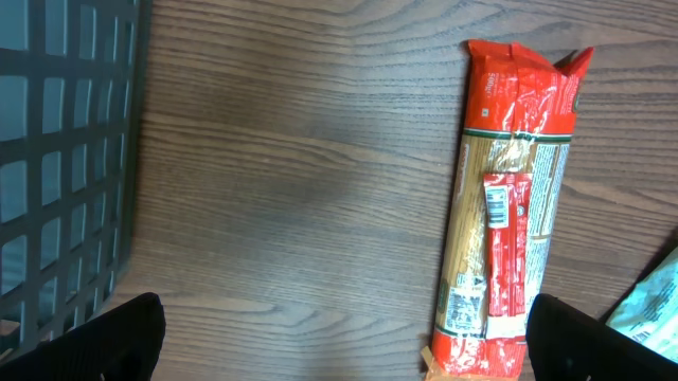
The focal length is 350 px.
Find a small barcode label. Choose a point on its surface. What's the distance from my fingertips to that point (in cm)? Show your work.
Where the fingertips would meet: pixel (337, 313), depth ≈ 9.5 cm
Small barcode label: pixel (495, 192), depth ≈ 25.7 cm
Forward = object depth - fingertip depth = 25.7 - 9.5 = 16.2 cm
Right of the fingertips ≈ 11.6 cm
Down from the fingertips ≈ -3.3 cm
Total distance = √(forward² + right² + down²) = √(16.2² + 11.6² + (-3.3)²) = 20.2 cm
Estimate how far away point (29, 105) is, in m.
0.155
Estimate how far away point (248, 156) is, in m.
0.290
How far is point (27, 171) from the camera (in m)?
0.161
